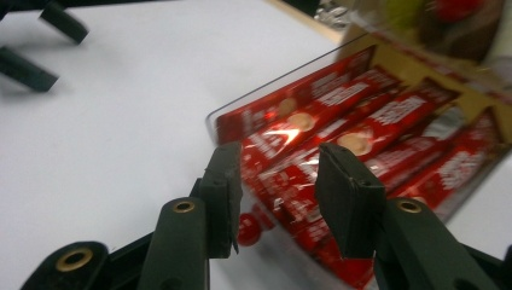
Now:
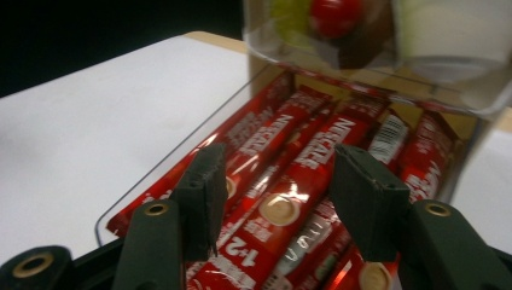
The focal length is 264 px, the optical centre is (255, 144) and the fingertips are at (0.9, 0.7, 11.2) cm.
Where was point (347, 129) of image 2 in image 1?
[418, 105]
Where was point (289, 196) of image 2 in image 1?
[361, 138]
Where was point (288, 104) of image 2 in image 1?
[363, 76]
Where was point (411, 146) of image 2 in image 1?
[464, 133]
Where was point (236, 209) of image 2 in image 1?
[309, 141]
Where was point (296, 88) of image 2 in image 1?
[370, 68]
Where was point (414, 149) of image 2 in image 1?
[468, 136]
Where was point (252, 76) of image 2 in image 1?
[345, 42]
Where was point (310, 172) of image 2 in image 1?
[381, 127]
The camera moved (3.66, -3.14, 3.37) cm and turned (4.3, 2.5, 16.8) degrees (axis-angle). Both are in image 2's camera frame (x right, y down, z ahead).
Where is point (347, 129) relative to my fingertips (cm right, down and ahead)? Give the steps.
Match in image 1: (418, 105)
Lens distortion: small
Corrected for the turn = (418, 105) rotated by (-4.3, -2.5, -16.8) degrees = (386, 84)
Parallax in y = 84 - 129 = -45 px
Pixels from centre = 84 - 144 = -60 px
Depth = (focal length × move down - pixels from centre × move ahead) / parallax = (264 × (-3.14) - (-60) × 3.37) / (-45) = (-828.96 - (-202.2)) / (-45) = -626.76 / (-45) = 13.9 cm
Right of the camera = (x - centre x) × depth / focal length = (347 - 255) × 13.9 / 264 = 4.8 cm
Down from the camera = (y - centre y) × depth / focal length = (129 - 144) × 13.9 / 264 = -0.8 cm
Offset = (right, down, depth) - fingertips = (4.8, -0.8, 13.9) - (0.9, 0.7, 11.2) = (3.9, -1.5, 2.7) cm
Between the fingers? no
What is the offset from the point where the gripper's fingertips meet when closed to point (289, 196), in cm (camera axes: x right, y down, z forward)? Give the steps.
Match in image 1: (361, 138)
Lens distortion: small
Corrected for the turn = (361, 138) rotated by (-4.3, -2.5, -16.8) degrees = (344, 129)
Parallax in y = 129 - 196 = -67 px
Pixels from centre = 129 - 144 = -15 px
Depth = (focal length × move down - pixels from centre × move ahead) / parallax = (264 × (-3.14) - (-15) × 3.37) / (-67) = (-828.96 - (-50.55)) / (-67) = -778.41 / (-67) = 11.6 cm
Right of the camera = (x - centre x) × depth / focal length = (289 - 255) × 11.6 / 264 = 1.5 cm
Down from the camera = (y - centre y) × depth / focal length = (196 - 144) × 11.6 / 264 = 2.3 cm
Offset = (right, down, depth) - fingertips = (1.5, 2.3, 11.6) - (0.9, 0.7, 11.2) = (0.6, 1.6, 0.4) cm
Between the fingers? maybe
